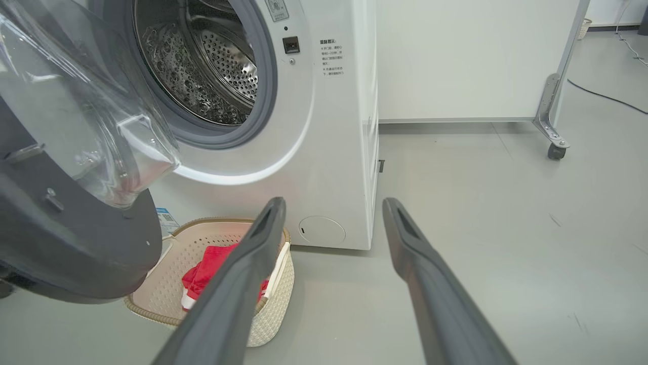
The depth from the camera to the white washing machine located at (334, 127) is 40 cm.
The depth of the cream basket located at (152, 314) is 41 cm.
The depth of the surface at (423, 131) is 108 cm.
